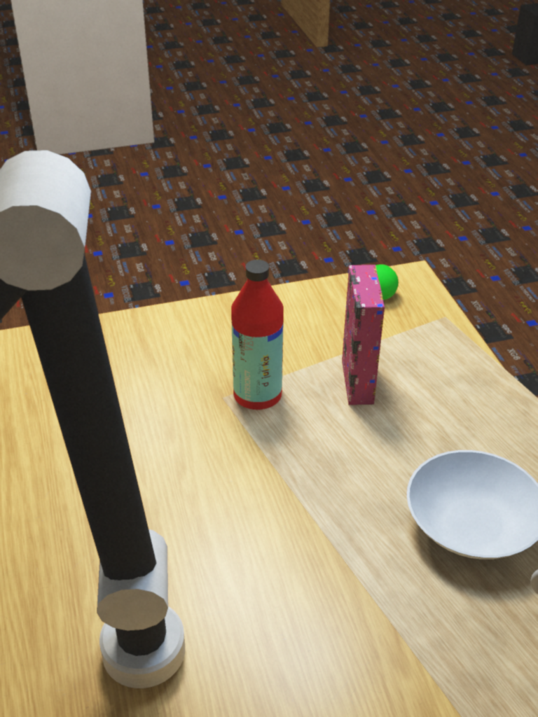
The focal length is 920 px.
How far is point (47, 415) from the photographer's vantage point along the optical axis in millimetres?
1272

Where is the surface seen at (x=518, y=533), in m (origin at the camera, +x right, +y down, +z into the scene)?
(0.301, 0.211, 1.103)

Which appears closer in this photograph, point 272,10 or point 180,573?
point 180,573

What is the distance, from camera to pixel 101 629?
0.978 metres

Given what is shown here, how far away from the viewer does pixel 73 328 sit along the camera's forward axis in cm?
67.0

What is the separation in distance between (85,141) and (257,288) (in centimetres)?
236.6

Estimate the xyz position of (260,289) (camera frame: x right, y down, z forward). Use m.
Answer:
(-0.011, -0.088, 1.173)

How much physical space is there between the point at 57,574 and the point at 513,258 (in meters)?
2.122

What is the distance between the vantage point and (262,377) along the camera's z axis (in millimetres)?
1244

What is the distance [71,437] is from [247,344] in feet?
1.607

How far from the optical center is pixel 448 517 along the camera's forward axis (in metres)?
1.133

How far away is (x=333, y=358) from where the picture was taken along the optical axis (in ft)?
4.486

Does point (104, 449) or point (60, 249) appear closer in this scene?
point (60, 249)

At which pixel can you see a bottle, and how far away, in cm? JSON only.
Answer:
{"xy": [257, 340], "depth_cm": 120.1}

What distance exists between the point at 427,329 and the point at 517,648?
0.557 metres

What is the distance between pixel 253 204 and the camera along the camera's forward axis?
10.120 ft

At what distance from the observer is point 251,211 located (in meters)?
3.051
